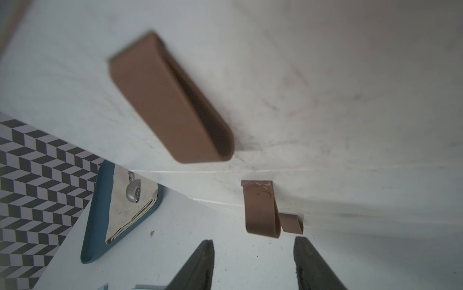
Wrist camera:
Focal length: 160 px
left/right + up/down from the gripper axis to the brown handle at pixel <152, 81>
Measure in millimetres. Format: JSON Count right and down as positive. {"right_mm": -26, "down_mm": -84}
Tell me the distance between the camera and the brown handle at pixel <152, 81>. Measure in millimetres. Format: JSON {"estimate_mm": 44}
